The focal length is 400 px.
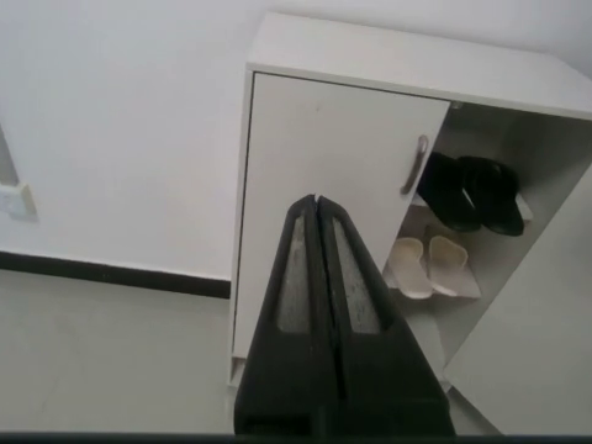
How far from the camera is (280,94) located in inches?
17.51

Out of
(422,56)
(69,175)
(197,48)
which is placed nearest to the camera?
(422,56)

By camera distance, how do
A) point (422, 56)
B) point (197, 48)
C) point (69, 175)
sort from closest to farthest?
point (422, 56) < point (197, 48) < point (69, 175)

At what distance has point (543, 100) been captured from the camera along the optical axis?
0.462 metres

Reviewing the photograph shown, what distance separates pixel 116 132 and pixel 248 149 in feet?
1.346

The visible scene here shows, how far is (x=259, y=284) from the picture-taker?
0.641 m

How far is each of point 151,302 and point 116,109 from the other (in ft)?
1.615

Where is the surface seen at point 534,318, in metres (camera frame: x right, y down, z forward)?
(0.370, 0.151, 0.637)

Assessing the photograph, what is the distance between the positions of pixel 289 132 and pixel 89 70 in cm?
44.6

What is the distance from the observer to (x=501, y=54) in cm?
60.9

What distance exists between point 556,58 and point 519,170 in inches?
7.12

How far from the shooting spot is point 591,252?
0.549 m

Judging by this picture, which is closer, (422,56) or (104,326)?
(422,56)

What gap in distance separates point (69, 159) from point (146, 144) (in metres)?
0.171

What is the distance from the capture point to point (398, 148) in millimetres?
491

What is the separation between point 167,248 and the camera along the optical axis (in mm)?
955

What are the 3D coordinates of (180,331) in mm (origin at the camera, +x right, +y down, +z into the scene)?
(-278, 262, 964)

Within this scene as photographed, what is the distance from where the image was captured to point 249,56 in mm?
431

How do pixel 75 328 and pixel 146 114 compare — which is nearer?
pixel 146 114

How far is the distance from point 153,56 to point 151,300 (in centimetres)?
59.7

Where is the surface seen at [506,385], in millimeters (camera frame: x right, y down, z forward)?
(368, 286, 715)

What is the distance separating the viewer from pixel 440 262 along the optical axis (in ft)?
2.608

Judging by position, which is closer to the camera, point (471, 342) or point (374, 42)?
point (374, 42)
